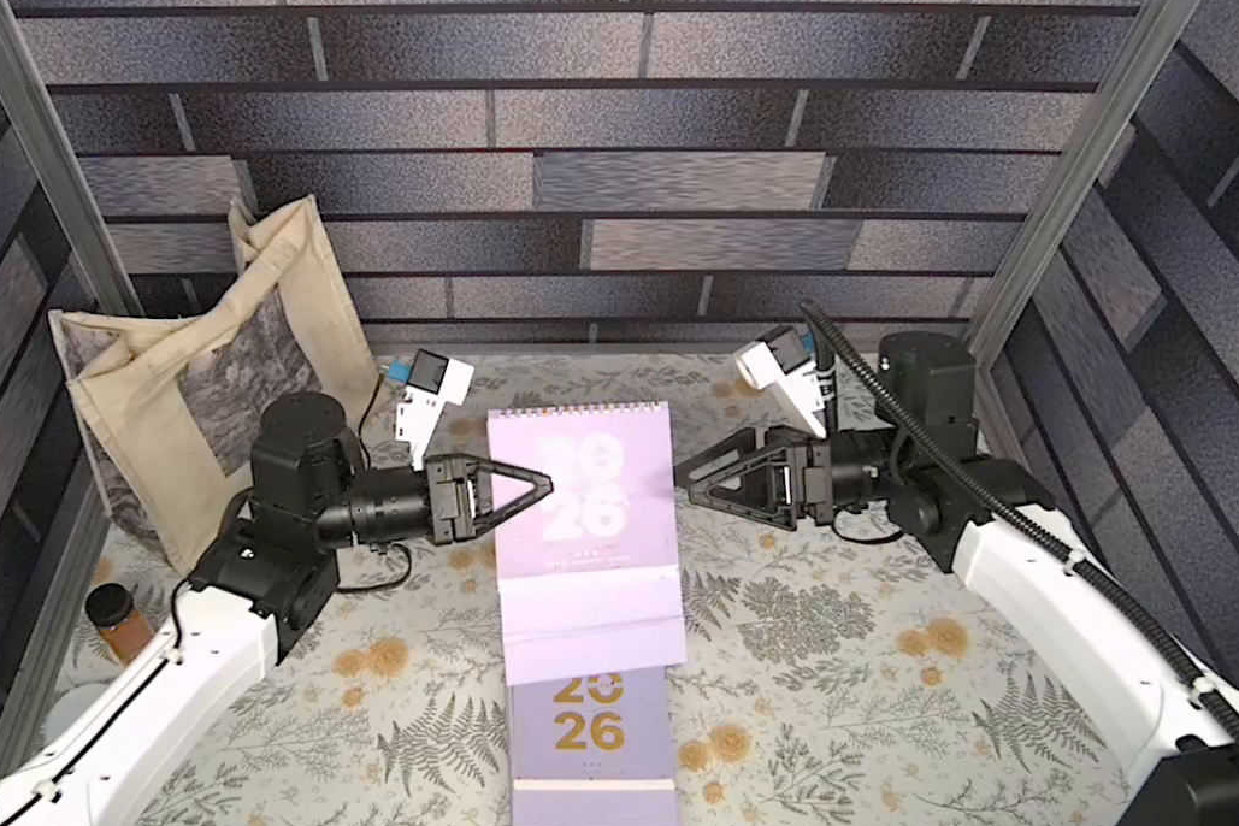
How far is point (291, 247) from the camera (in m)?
0.969
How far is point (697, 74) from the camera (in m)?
0.978
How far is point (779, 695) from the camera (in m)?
0.920
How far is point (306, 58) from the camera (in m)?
0.952
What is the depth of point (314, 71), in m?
0.965
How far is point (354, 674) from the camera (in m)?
0.935
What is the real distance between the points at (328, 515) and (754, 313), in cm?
80.4
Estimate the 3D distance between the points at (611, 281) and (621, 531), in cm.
57.4
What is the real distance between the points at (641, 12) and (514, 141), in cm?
20.3
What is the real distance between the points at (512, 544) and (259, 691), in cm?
40.9
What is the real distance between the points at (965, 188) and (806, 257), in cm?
20.2
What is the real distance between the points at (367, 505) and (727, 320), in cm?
77.0
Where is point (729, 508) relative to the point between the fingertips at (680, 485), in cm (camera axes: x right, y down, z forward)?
2.9, 1.5, -3.5
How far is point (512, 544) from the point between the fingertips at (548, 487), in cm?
5.5
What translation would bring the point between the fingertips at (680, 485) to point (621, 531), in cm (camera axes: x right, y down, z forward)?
-4.4, 3.8, 1.6
